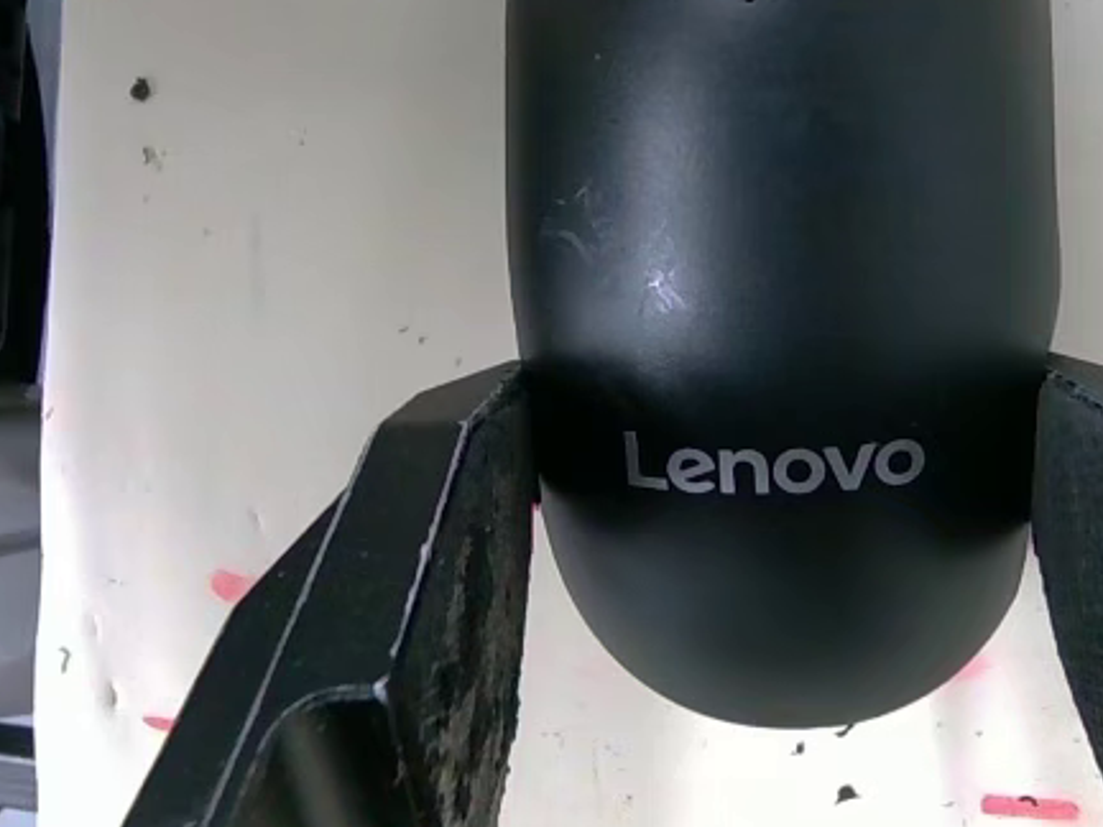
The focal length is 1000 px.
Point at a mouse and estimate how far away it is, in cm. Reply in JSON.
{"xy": [785, 238], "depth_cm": 8.4}
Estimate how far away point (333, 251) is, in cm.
13.1
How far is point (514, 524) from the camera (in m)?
0.087
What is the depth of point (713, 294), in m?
0.085
